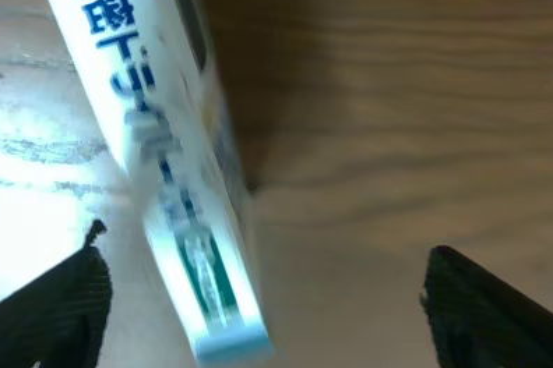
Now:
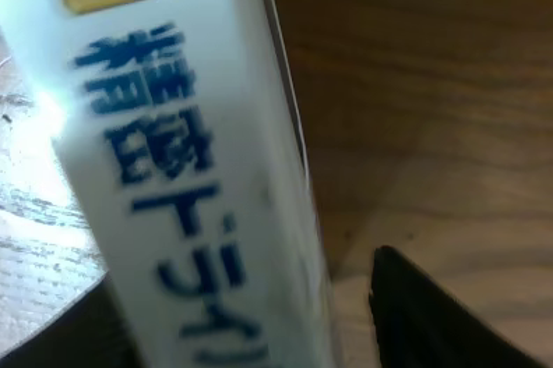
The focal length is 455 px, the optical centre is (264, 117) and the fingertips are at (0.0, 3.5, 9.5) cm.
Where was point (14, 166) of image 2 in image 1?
[5, 114]
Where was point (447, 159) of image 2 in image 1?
[325, 89]
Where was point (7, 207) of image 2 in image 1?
out of view
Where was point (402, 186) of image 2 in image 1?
[293, 110]
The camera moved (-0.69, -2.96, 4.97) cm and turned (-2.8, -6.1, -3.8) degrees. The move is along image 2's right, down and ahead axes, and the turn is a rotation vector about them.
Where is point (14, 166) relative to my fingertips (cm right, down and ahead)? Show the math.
Same point in image 1: (5, 114)
Lens distortion: small
With the camera's turn undone = (5, 114) rotated by (2.8, 6.1, 3.8) degrees = (67, 78)
Disparity in y = 78 − 166 = -88 px
Pixels from centre = 78 − 117 = -39 px
Depth = (focal length × move down − pixels from centre × move ahead) / disparity = (455 × (-2.96) − (-39) × 4.97) / (-88) = (-1346.8 − (-193.83)) / (-88) = -1152.97 / (-88) = 13.1 cm
Right of the camera = (x − centre x) × depth / focal length = (14 − 264) × 13.1 / 455 = -7.2 cm
Down from the camera = (y − centre y) × depth / focal length = (166 − 117) × 13.1 / 455 = 1.4 cm
From the fingertips = (right, down, depth) − fingertips = (-7.2, 1.4, 13.1) − (0.0, 3.5, 9.5) = (-7.2, -2.1, 3.6) cm
If I closed now, would that point be between the fingertips? no
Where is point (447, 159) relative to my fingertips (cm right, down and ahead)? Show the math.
Same point in image 1: (325, 89)
Lens distortion: small
With the camera's turn undone = (325, 89) rotated by (2.8, 6.1, 3.8) degrees = (378, 72)
Disparity in y = 72 − 159 = -87 px
Pixels from centre = 72 − 117 = -45 px
Depth = (focal length × move down − pixels from centre × move ahead) / disparity = (455 × (-2.96) − (-45) × 4.97) / (-87) = (-1346.8 − (-223.65)) / (-87) = -1123.15 / (-87) = 12.9 cm
Right of the camera = (x − centre x) × depth / focal length = (447 − 264) × 12.9 / 455 = 5.2 cm
Down from the camera = (y − centre y) × depth / focal length = (159 − 117) × 12.9 / 455 = 1.2 cm
From the fingertips = (right, down, depth) − fingertips = (5.2, 1.2, 12.9) − (0.0, 3.5, 9.5) = (5.2, -2.3, 3.4) cm
If I closed now, would that point be between the fingertips? no
